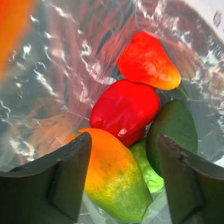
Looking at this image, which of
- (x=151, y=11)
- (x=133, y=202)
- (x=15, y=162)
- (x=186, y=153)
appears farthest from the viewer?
(x=15, y=162)

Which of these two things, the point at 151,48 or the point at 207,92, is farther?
the point at 207,92

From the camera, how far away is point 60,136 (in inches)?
11.67

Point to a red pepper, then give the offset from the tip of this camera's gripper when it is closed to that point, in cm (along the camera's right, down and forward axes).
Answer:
(124, 109), offset (0.5, -2.3, 7.5)

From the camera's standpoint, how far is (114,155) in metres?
0.169

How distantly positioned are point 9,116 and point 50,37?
139mm

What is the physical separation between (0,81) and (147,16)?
0.249m

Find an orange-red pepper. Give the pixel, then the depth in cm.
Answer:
(147,61), 21.8 cm

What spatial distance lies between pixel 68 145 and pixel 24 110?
215 mm

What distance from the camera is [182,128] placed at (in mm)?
224

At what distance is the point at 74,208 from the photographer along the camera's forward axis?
110 millimetres

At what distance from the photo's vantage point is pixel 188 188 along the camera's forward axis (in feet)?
0.263

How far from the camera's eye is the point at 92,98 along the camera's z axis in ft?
0.954

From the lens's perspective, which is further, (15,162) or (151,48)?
(15,162)

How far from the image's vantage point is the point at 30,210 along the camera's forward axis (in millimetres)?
64

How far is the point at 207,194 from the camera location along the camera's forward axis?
6.1cm

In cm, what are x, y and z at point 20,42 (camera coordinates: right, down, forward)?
(-13.9, -10.6, 28.9)

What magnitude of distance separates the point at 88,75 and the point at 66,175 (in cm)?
21.4

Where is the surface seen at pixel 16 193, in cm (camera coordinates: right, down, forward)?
(-2.7, 2.3, 5.4)
